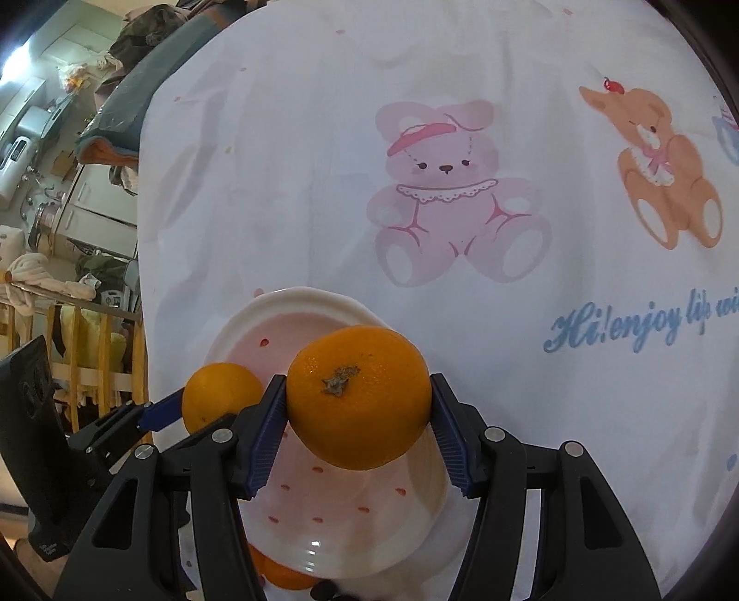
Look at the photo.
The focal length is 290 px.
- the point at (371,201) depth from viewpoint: 17.9 centimetres
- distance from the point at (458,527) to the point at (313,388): 11.9 centimetres
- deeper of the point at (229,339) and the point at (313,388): the point at (229,339)
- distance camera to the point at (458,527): 11.6 centimetres
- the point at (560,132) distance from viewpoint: 11.7 centimetres
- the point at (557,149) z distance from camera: 12.0 centimetres
